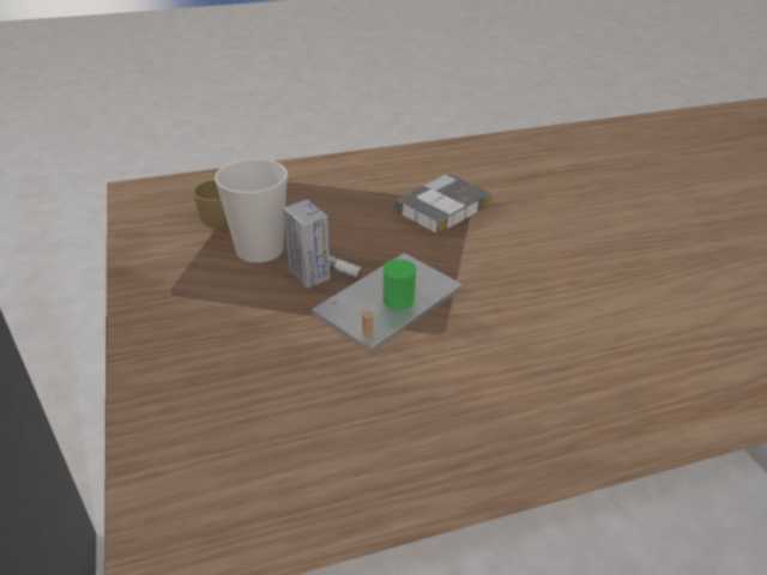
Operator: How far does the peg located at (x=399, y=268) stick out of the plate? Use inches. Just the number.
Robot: 1.8
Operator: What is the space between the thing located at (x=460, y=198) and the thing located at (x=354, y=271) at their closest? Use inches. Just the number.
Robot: 5.6
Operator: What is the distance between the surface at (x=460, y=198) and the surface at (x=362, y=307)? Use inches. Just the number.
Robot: 10.9
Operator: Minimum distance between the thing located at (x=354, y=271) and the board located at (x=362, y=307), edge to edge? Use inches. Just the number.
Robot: 0.4
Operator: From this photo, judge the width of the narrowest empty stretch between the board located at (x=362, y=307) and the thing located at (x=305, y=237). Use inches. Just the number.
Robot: 1.4
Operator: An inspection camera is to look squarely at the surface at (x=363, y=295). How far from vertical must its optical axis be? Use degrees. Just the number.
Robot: 0
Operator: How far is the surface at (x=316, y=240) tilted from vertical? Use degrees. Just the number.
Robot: 0
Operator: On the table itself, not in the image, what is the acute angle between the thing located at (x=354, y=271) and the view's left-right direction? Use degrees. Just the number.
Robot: 31
